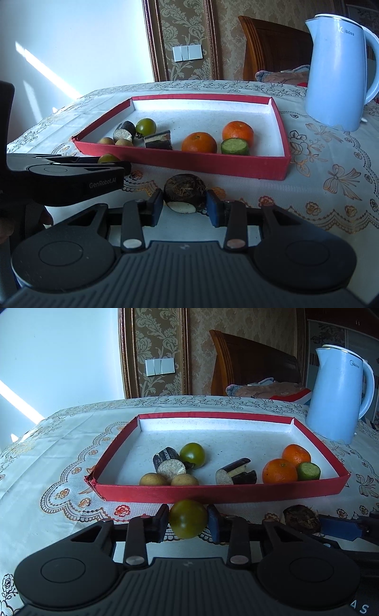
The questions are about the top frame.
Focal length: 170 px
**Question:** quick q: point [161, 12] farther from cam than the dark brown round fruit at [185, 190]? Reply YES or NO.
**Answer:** YES

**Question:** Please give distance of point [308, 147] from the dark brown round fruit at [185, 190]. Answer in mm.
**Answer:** around 206 millimetres

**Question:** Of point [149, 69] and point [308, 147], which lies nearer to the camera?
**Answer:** point [308, 147]

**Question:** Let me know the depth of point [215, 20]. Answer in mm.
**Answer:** around 864 millimetres

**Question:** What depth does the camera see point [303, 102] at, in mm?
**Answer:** around 365 millimetres

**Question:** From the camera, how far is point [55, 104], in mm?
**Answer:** around 825 millimetres

